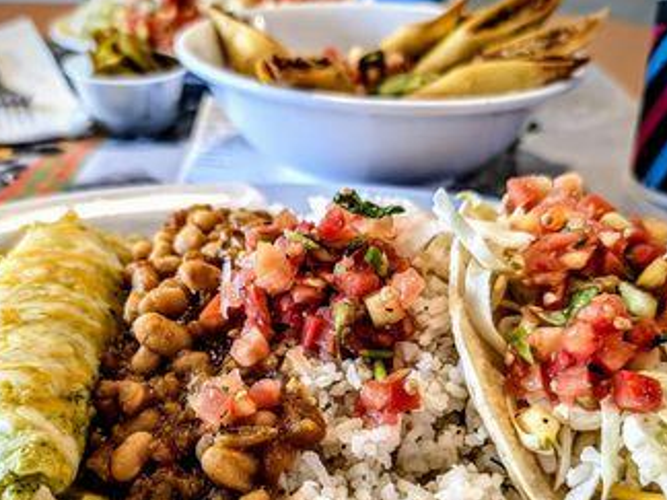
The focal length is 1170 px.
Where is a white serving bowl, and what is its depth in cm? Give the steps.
Pixel: (357, 118)
Edge pixels: (180, 56), (513, 138)
Span in pixels = √((513 − 180)² + (138 − 56)²) = 343 px
Physical span ≈ 15.3 cm
Distance = focal length × physical span / span in pixels = 1170 × 15.3 / 343 = 52.2 cm
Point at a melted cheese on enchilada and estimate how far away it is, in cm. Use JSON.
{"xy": [5, 398], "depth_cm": 35.9}
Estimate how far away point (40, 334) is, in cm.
39.4
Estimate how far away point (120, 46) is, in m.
0.613
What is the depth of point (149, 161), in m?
0.613
